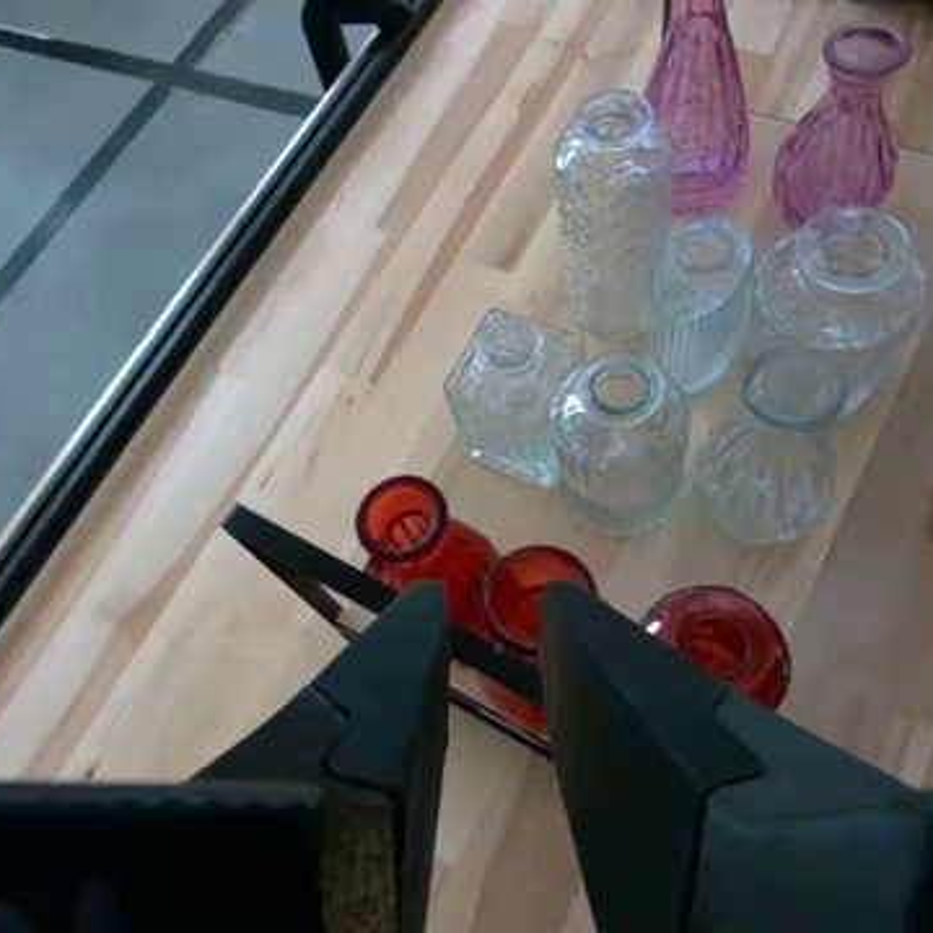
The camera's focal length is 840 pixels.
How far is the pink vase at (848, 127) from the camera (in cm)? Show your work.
True size ≈ 4.5 cm
Edge pixels: (798, 122), (893, 132)
Size in pixels = √((893 - 798)² + (132 - 122)²) = 96 px
Depth = focal length × true size / size in pixels = 840 × 4.5 / 96 = 39.4 cm
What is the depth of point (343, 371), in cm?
55.8
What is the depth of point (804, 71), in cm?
59.3
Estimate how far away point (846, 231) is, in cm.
35.7
